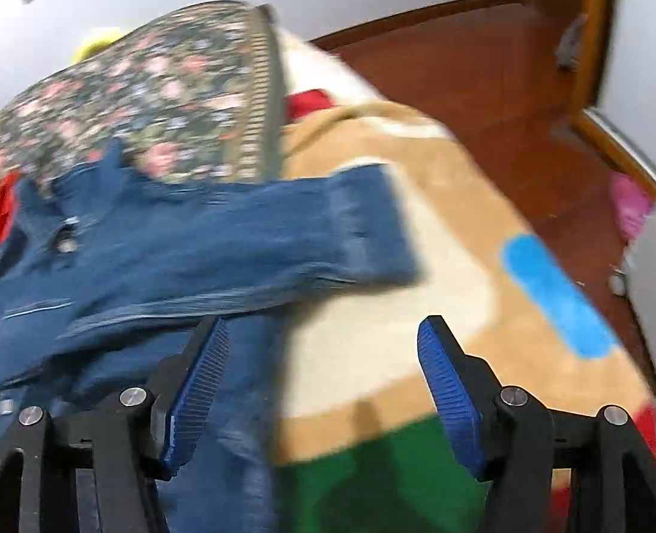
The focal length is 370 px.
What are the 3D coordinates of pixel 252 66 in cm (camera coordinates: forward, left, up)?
(51.7, 11.9, 31.6)

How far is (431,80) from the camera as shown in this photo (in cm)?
116.5

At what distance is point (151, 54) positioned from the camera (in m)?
0.53

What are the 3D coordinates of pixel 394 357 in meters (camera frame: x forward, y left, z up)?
(0.209, -0.038, -0.053)

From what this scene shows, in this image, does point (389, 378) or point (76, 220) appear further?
point (76, 220)

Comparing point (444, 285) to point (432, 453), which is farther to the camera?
point (444, 285)

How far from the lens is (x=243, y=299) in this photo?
220 millimetres

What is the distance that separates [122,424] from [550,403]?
0.19m

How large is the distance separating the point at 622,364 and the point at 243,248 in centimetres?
25.2

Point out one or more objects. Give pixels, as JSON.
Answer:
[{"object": "bed", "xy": [451, 316]}]

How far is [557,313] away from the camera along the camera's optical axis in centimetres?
19.8

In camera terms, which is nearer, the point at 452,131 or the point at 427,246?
the point at 427,246

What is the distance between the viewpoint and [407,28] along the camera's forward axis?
1408mm

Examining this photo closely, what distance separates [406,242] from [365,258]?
31 millimetres

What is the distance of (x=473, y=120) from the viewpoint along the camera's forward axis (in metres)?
1.02

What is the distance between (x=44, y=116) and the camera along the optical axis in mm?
555

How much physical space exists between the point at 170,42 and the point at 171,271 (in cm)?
54.9

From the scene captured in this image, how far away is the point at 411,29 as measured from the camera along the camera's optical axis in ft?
4.59
